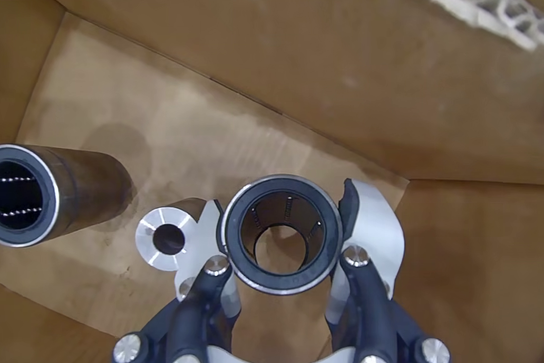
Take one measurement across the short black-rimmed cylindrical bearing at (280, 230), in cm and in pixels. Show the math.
True span ≈ 4.9 cm
Edges: (256, 181), (309, 288)
Apparent span = √((309 - 256)² + (288 - 181)²) = 119 px
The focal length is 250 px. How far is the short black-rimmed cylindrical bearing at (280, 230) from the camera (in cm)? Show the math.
Depth = focal length · true span / apparent span = 250 · 4.9 / 119 = 10.3 cm
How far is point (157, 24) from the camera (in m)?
0.122
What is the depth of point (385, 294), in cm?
7.3
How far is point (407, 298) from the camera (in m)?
0.145
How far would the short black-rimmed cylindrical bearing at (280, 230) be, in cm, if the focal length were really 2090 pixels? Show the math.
Depth = focal length · true span / apparent span = 2090 · 4.9 / 119 = 86.1 cm
